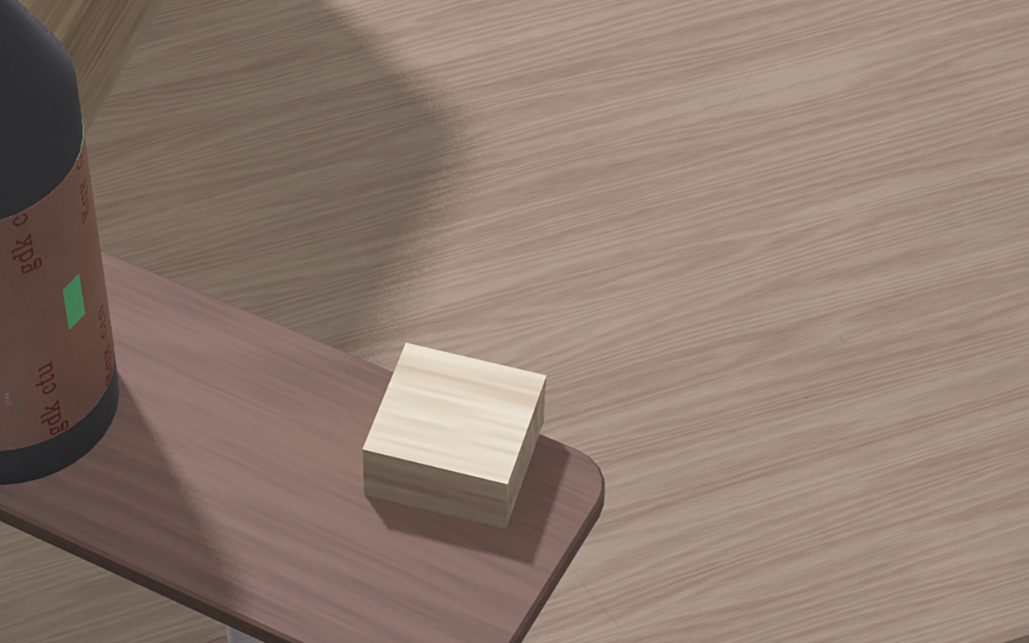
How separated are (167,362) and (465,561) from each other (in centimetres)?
10.8

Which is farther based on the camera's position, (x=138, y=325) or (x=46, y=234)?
(x=138, y=325)

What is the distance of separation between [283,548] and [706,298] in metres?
0.290

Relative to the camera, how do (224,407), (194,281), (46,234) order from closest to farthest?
(46,234) < (224,407) < (194,281)

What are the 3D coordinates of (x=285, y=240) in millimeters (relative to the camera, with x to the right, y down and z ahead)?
(-83, -29, 973)

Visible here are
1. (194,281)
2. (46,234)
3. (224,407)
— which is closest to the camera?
(46,234)

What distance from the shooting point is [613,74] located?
103.4 cm

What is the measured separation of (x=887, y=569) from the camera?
0.884m

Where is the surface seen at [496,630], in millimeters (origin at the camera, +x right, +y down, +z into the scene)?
(-5, 80, 694)

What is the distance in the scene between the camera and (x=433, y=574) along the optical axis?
2.314 feet

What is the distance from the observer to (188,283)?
95.9 cm

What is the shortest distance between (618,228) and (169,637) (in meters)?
0.235

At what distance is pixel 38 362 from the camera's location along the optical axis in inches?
27.13

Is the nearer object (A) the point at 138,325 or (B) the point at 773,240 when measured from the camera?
(A) the point at 138,325

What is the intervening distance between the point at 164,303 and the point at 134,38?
0.955 feet

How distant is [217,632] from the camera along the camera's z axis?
0.862 meters

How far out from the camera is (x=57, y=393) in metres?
0.702

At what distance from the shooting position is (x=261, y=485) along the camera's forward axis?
723mm

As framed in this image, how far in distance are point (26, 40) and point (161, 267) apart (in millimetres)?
331

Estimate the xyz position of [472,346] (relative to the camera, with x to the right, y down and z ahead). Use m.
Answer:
(-0.015, 0.009, 0.943)

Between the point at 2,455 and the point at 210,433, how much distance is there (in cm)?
5.8

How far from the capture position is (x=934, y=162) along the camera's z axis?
1007 mm
